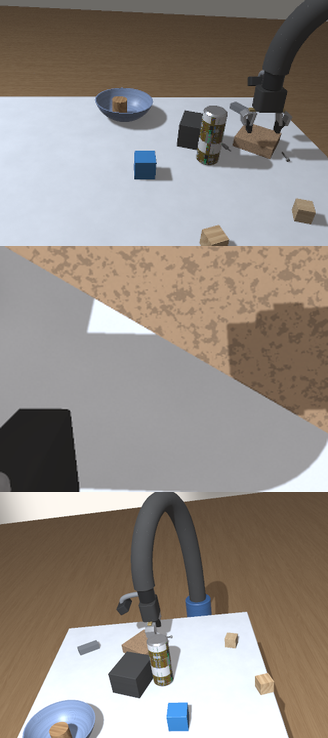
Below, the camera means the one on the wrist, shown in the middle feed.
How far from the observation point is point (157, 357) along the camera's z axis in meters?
0.173

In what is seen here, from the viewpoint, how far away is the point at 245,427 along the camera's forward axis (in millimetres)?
182

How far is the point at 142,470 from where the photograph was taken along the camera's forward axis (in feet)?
0.638

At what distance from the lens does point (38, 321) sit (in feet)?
0.563

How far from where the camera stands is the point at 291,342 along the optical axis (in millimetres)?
133

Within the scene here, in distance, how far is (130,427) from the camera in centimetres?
18.7
